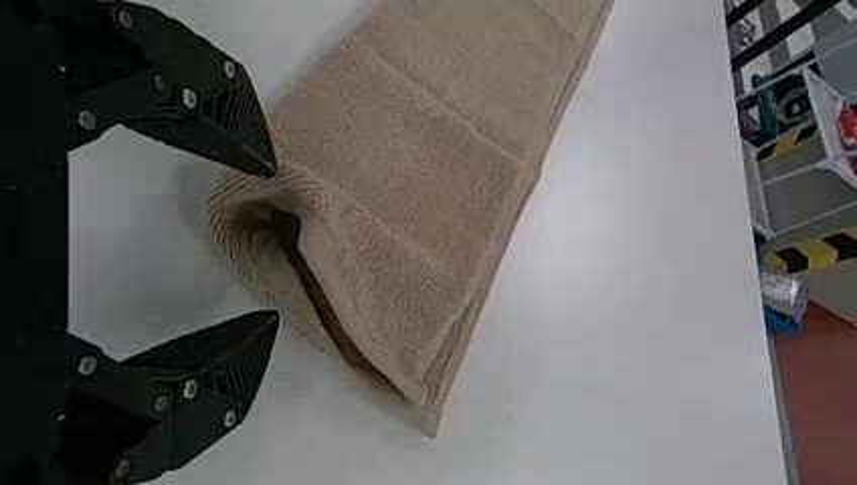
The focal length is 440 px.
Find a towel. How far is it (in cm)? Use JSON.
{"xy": [364, 237], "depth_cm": 24.3}
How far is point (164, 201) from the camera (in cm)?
21.4
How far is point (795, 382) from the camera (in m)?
1.847
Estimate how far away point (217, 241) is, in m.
0.205
